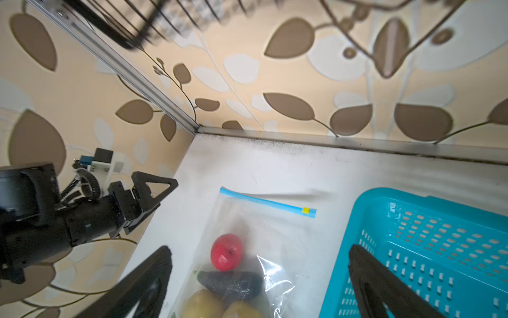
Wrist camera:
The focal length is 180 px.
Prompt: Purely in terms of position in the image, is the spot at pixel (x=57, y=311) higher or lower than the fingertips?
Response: lower

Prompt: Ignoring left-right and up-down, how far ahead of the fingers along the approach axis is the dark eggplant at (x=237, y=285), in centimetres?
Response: 12.1 cm

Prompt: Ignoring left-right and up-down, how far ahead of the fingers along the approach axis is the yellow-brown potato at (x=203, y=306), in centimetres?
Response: 10.6 cm

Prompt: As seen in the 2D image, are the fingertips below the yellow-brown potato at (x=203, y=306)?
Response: no

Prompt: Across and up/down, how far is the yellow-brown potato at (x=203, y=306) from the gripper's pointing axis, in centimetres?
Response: 9.8 cm left and 27.6 cm down

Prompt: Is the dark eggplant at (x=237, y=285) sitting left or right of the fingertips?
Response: left

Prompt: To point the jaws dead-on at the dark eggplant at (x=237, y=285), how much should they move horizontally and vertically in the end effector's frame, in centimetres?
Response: 3.9 cm left and 24.6 cm down

